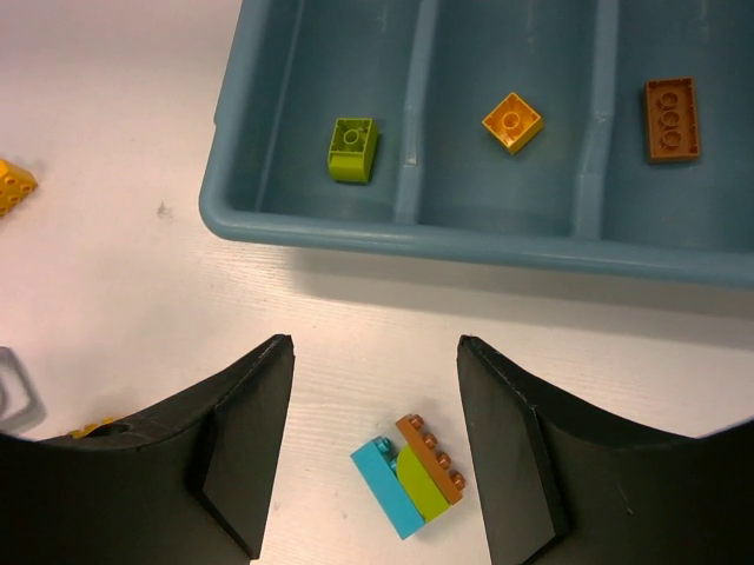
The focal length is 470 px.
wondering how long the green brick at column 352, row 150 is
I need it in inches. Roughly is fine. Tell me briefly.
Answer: My estimate is 2 in.
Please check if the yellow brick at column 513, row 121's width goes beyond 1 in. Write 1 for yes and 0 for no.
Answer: 1
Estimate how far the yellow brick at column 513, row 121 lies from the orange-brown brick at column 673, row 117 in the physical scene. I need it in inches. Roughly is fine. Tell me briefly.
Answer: Around 5 in, point to point.
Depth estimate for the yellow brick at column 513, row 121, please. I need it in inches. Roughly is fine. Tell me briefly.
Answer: It's about 14 in away.
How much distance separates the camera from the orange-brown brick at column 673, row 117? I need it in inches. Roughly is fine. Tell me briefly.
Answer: 13 in.
